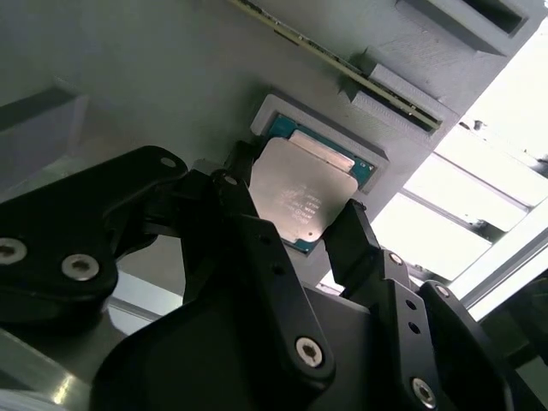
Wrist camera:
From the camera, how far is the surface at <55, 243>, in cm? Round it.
6 cm
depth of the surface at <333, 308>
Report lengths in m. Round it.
0.09 m
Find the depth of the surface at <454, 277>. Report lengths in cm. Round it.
19 cm
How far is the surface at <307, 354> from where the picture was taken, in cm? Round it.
6 cm
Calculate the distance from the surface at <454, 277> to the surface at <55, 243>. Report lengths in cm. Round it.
20 cm
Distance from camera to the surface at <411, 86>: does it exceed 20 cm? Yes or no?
no
